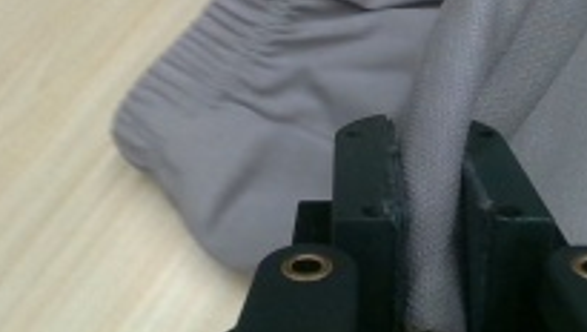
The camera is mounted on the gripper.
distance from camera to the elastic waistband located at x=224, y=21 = 27.3 cm.
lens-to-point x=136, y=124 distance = 25.6 cm.
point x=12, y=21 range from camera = 31.5 cm.
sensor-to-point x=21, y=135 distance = 27.9 cm.
